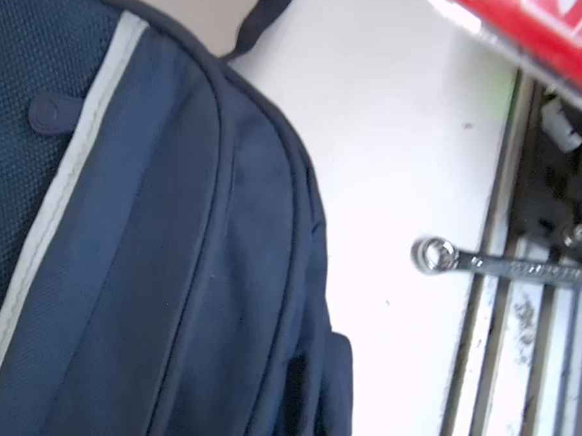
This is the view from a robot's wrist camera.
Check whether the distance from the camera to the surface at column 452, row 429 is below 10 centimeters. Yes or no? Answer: no
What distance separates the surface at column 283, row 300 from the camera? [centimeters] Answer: 16.7 centimeters
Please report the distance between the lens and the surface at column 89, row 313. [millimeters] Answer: 131 millimeters
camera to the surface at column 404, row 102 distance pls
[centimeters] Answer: 34.7 centimeters
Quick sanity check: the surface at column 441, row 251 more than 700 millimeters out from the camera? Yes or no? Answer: no
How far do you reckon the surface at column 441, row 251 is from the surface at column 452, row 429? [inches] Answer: 4.0 inches
